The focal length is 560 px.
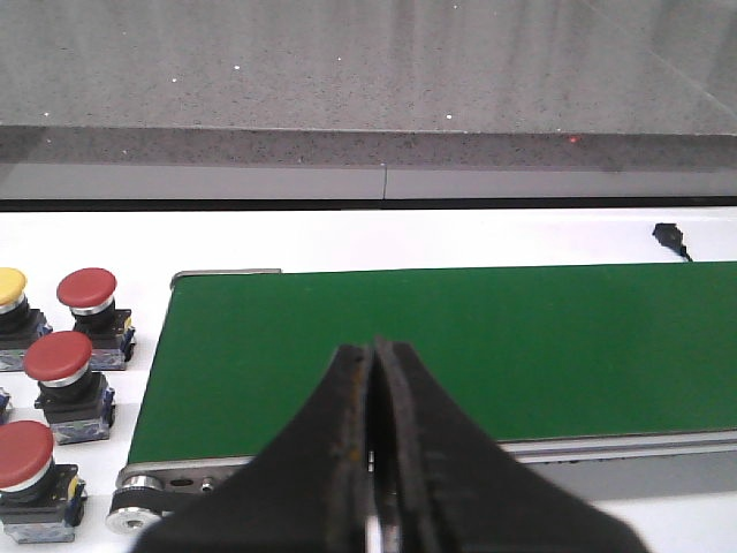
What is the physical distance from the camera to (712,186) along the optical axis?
0.64m

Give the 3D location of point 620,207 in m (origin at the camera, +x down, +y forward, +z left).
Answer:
(-0.048, 0.638, -0.281)

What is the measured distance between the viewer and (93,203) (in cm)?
59.2

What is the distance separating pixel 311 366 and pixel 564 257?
0.32 metres

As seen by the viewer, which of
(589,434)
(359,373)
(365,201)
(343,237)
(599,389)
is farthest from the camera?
(365,201)

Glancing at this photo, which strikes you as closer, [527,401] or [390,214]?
[527,401]

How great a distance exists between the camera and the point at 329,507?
61mm

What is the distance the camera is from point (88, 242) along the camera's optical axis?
1.795ft

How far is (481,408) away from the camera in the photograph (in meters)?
0.33

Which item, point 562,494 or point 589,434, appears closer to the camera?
point 562,494

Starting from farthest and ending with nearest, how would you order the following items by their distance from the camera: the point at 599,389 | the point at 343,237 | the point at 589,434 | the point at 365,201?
the point at 365,201 > the point at 343,237 > the point at 599,389 > the point at 589,434

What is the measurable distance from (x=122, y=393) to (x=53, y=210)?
0.27 meters

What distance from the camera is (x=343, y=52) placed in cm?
71.9

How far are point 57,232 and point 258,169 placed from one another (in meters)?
0.20

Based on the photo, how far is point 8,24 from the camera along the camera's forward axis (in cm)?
74.2

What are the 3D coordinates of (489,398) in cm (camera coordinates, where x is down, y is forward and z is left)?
(8.8, 34.0, -7.2)

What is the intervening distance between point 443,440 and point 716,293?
16.74 inches

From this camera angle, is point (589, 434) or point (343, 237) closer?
point (589, 434)

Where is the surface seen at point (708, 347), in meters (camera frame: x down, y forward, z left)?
(0.064, 0.380, -0.226)

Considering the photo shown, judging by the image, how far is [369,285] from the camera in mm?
415

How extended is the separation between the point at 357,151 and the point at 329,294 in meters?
0.21

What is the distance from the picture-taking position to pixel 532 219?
613mm

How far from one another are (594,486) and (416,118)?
36.9cm
